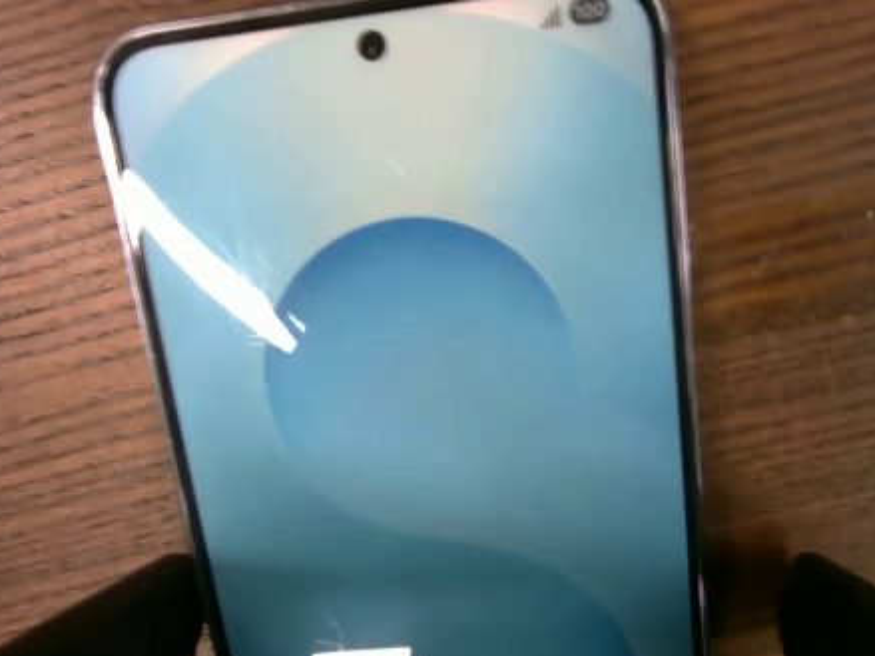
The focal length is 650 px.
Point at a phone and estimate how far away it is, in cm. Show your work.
Position in the image: (397, 162)
Edge pixels: (157, 377), (688, 351)
Apparent span = √((688 - 157)² + (377 - 351)²) = 532 px
Physical span ≈ 7.3 cm
Depth = focal length · physical span / apparent span = 650 · 7.3 / 532 = 8.9 cm
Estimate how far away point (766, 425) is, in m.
0.094
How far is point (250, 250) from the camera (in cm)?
8.5
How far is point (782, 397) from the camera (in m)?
0.093
